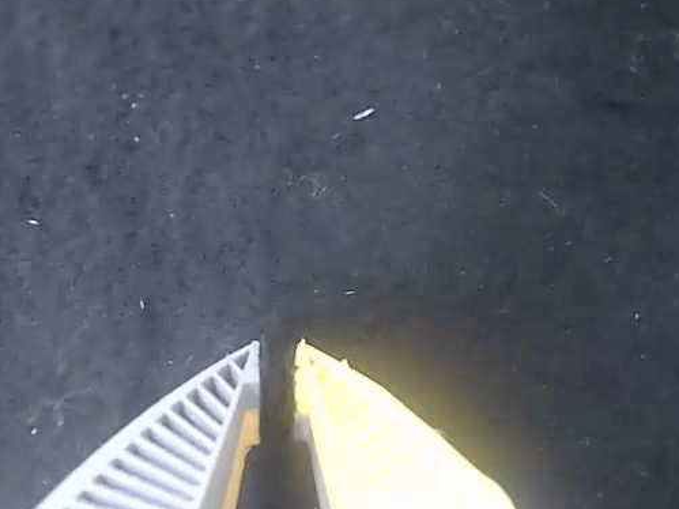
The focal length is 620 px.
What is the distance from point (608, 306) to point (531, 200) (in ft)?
0.090

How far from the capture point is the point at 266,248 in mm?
132

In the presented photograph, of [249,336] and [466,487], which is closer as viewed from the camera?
[466,487]

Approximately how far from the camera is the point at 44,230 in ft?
0.432

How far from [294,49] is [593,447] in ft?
0.345

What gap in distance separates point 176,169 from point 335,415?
64 millimetres

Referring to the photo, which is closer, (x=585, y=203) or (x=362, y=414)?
(x=362, y=414)

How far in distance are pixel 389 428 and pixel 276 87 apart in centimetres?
7.6

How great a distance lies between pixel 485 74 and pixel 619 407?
76 millimetres

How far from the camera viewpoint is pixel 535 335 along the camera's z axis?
0.428ft

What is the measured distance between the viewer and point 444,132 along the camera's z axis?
13.4 centimetres

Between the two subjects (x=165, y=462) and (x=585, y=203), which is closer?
(x=165, y=462)

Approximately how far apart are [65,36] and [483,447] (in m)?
0.125

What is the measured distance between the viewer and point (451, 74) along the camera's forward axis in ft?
0.445

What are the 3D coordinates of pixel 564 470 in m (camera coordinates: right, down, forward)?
(0.046, 0.044, 0.128)

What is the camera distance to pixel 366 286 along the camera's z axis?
131 mm

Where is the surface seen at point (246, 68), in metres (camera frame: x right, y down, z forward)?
(-0.020, -0.040, 0.135)

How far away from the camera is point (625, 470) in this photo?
12.8cm

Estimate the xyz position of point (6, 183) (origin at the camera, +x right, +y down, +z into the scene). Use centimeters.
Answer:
(-7.1, -1.5, 13.2)

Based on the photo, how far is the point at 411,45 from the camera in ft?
0.447

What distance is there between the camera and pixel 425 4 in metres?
0.137
